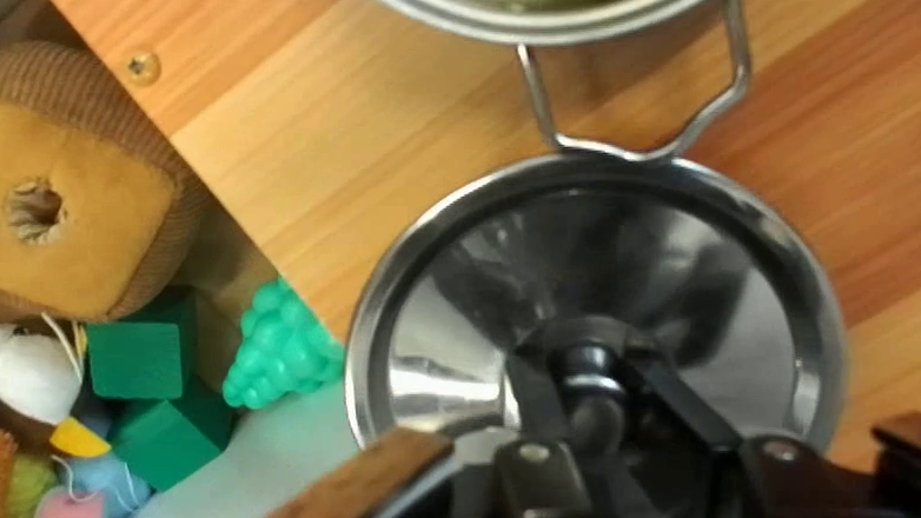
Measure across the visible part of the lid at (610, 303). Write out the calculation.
Real size: about 9.7 cm
Endpoints: (356, 313), (833, 295)
Size in the image = sqrt((833 - 356)^2 + (313 - 295)^2) = 477 px
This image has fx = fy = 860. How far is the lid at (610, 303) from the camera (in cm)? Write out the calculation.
Depth = focal length * real size / size in the image = 860 * 9.7 / 477 = 17.5 cm
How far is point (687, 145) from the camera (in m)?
0.17
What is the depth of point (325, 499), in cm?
11.4
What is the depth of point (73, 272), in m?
0.24
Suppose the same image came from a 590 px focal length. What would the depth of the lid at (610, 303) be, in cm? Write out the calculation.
Depth = focal length * real size / size in the image = 590 * 9.7 / 477 = 12.0 cm
